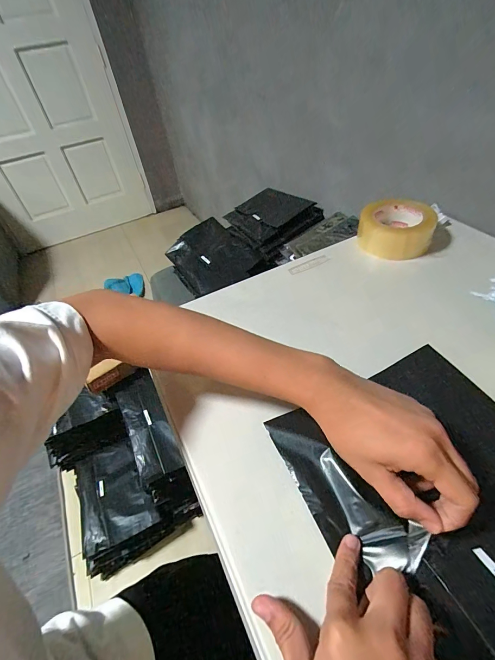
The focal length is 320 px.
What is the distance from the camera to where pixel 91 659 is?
33.1 centimetres

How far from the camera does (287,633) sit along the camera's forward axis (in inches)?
8.65

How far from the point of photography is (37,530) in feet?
3.184

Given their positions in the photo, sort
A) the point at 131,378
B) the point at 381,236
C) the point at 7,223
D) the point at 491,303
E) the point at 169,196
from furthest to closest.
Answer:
the point at 169,196 > the point at 7,223 > the point at 131,378 > the point at 381,236 > the point at 491,303

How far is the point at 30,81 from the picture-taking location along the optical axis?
1.572 m

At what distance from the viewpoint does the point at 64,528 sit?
38.82 inches

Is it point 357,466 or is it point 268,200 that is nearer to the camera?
point 357,466

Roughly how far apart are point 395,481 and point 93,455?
3.205ft

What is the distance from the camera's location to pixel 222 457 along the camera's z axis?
0.333 meters

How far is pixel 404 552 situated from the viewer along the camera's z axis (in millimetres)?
253

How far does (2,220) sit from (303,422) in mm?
2406

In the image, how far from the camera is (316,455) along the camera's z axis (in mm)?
312

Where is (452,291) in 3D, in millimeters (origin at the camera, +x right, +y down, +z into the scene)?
(299, -57, 473)

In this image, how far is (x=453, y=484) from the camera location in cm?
23.0

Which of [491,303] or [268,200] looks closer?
[491,303]

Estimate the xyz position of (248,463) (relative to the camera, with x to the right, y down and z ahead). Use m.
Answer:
(0.001, 0.134, 0.325)

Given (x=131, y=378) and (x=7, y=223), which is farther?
(x=7, y=223)

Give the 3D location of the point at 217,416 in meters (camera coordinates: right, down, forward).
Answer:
(-0.033, 0.096, 0.361)

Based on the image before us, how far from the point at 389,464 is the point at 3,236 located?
2.474 meters

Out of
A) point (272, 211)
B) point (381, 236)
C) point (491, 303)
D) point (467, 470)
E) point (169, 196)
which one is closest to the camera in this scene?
point (467, 470)

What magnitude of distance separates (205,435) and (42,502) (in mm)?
1009

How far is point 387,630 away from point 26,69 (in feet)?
7.284

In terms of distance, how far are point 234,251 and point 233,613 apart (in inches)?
32.86
